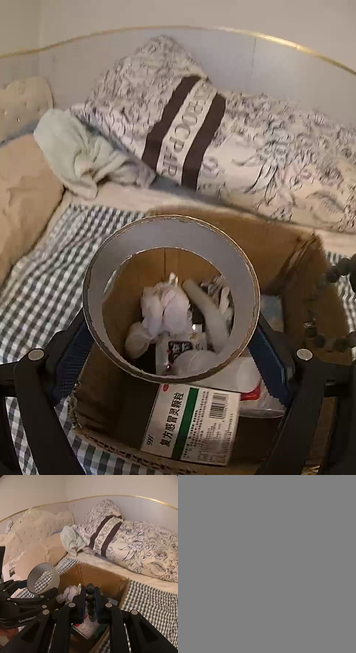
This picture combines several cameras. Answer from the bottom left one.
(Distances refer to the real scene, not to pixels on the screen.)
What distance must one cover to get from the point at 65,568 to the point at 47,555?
0.167m

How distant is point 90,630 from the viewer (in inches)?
7.46

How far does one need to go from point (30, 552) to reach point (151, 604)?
84.2 cm

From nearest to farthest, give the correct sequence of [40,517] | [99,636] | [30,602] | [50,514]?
[30,602], [99,636], [40,517], [50,514]

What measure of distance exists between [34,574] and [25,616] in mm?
134

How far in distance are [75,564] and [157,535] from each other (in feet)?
2.051

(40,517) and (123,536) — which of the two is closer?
(123,536)

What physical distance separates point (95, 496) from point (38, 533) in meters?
1.057

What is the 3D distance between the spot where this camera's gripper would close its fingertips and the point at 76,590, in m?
0.193

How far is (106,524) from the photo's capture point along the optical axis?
1.654 ft

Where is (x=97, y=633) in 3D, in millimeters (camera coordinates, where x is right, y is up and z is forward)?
(23, -193, 177)

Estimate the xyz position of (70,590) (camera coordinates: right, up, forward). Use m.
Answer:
(-0.072, -0.099, 0.306)

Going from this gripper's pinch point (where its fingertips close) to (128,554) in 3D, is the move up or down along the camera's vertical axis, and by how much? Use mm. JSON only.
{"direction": "up", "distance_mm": 93}

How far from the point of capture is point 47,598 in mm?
122

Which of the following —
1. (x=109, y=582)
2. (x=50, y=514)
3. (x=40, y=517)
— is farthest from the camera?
(x=50, y=514)

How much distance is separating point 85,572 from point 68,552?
0.384 m

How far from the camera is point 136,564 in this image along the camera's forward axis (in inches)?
17.06

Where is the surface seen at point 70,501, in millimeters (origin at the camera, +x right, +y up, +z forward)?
(-379, 1262, 1340)

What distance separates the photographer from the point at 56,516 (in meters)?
1.223

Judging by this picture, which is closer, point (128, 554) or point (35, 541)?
point (128, 554)

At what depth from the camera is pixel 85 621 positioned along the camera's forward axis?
211mm

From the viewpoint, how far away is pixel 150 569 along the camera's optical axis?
1.291ft

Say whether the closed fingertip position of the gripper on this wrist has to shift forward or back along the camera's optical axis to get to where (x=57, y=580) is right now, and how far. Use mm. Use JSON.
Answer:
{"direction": "forward", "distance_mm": 35}

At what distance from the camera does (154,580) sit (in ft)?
1.305

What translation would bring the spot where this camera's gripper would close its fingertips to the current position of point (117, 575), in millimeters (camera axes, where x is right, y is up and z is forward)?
(93, 4, 140)

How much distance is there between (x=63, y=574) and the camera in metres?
0.310

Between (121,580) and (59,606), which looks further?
(59,606)
